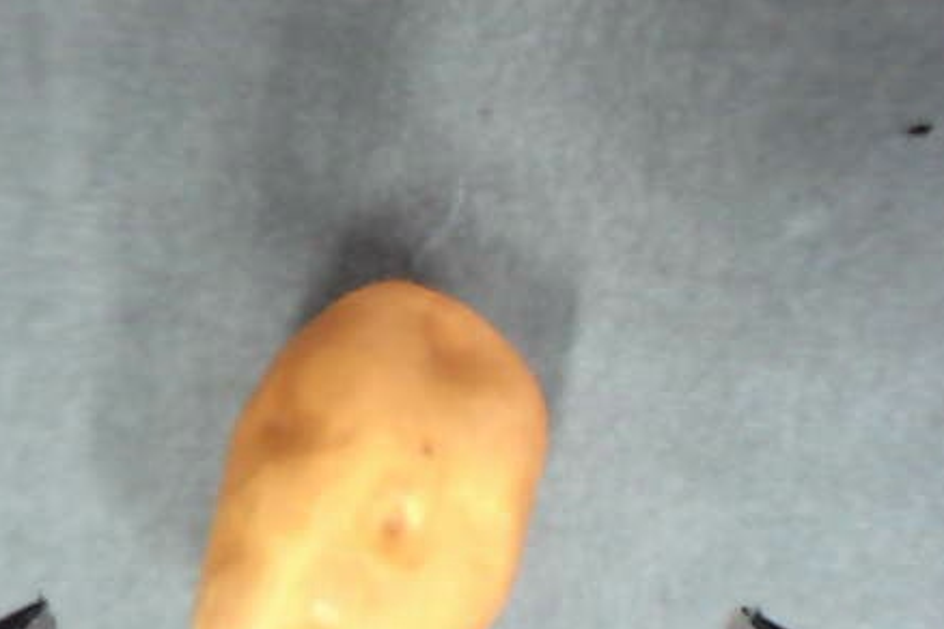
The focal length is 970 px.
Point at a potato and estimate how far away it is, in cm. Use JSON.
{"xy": [371, 507], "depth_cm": 17.7}
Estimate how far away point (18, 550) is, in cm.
23.1
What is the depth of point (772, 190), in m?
0.219
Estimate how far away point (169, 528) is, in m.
0.232
